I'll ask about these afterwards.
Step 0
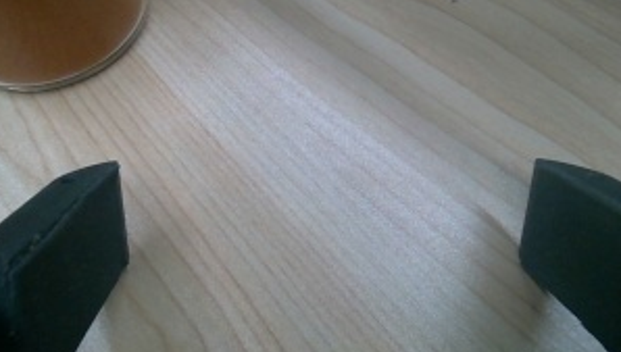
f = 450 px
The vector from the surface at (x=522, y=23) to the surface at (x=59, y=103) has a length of 14.7 centimeters.
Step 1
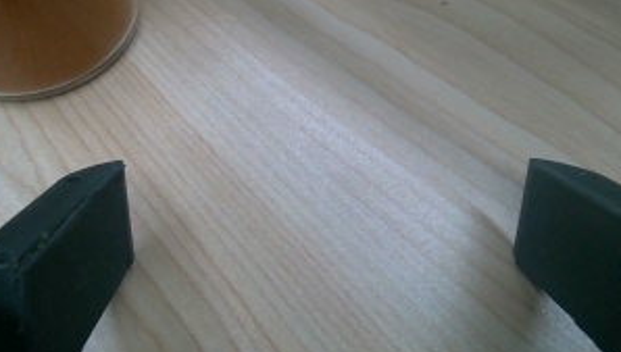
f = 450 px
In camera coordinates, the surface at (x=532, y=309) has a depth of 11.1 centimeters.
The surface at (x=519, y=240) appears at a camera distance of 9.7 centimeters.
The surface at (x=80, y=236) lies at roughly 6.6 centimeters from the camera.
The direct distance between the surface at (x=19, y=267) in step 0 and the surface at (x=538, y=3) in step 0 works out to 16.5 centimeters.
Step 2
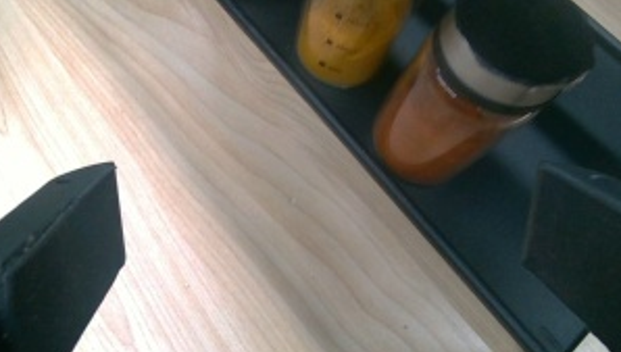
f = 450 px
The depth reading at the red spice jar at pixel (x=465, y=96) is 19.8 centimeters.
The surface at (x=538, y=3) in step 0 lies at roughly 15.3 centimeters from the camera.
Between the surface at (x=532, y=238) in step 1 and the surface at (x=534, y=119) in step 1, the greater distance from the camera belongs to the surface at (x=534, y=119) in step 1.
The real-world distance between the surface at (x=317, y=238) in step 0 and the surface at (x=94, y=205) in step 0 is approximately 5.7 centimeters.
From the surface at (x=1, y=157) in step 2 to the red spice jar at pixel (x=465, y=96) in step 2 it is 26.5 centimeters.
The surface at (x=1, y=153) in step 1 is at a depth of 12.0 centimeters.
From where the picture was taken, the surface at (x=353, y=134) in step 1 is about 13.0 centimeters away.
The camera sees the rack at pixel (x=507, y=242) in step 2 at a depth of 28.7 centimeters.
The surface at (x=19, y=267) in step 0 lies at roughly 5.3 centimeters from the camera.
